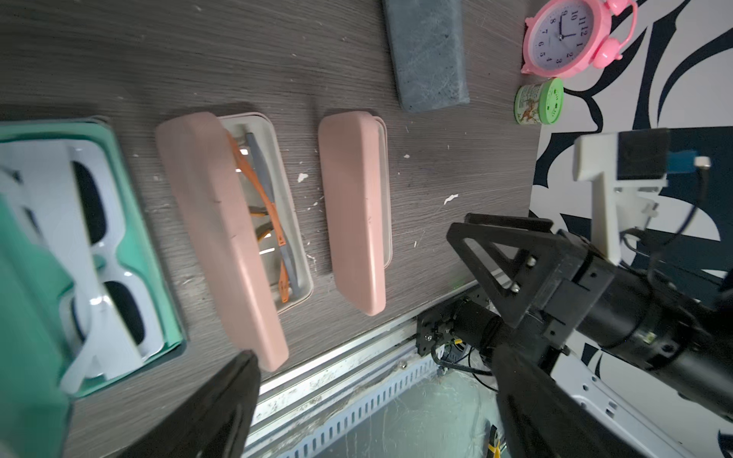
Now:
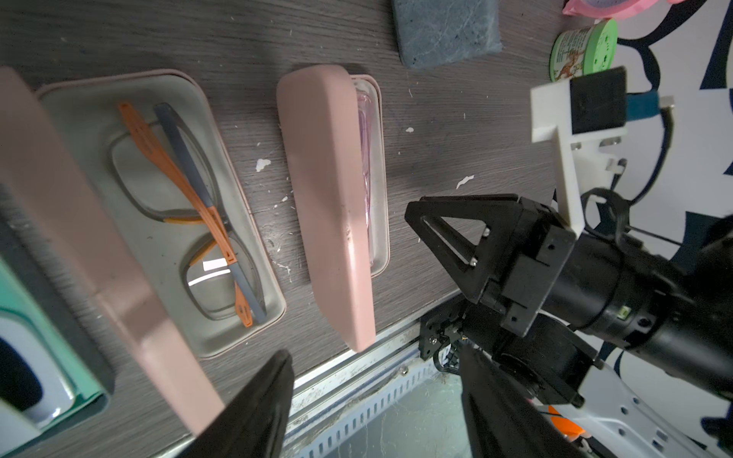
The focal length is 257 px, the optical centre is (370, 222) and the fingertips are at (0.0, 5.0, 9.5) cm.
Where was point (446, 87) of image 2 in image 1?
[433, 125]
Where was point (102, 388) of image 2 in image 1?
[181, 339]
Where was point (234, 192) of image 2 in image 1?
[284, 196]
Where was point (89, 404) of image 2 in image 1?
[172, 350]
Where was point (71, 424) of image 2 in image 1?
[160, 363]
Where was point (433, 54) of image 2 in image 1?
[423, 103]
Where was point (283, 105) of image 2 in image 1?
[323, 137]
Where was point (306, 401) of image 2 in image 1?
[321, 382]
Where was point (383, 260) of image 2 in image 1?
[387, 257]
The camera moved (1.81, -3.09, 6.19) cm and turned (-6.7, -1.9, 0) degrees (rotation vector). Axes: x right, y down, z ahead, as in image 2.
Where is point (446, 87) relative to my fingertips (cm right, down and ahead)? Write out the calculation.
In image 1: (433, 125)
Lens distortion: small
With the camera's turn undone = (433, 125) rotated by (6.7, 1.9, 0) degrees = (446, 88)
Disparity in y = 88 - 87 = 1 px, too small to triangulate
Depth: about 25.7 cm
Right of the camera: about 7.6 cm
Down from the camera: about -12.7 cm
From the fingertips = (right, down, depth) - fingertips = (7.6, -12.7, 25.7) - (0.0, 5.0, 9.5) = (7.6, -17.7, 16.2) cm
Between the fingers? no
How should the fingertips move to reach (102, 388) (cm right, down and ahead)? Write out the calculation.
In image 1: (181, 339)
Lens distortion: small
With the camera's turn undone = (181, 339) rotated by (6.7, 1.9, 0) degrees = (202, 302)
Disparity in x = 202 - 102 = 100 px
Pixels from centre = 202 - 370 = -168 px
Depth = (focal length * move right - pixels from centre * move ahead) / disparity = (257 * 1.81 - (-168) * 6.19) / 100 = (465.17 - (-1039.92)) / 100 = 1505.09 / 100 = 15.1 cm
Right of the camera: about -15.9 cm
Down from the camera: about 9.2 cm
From the fingertips = (right, down, depth) - fingertips = (-15.9, 9.2, 15.1) - (0.0, 5.0, 9.5) = (-15.9, 4.2, 5.6) cm
Between the fingers? no
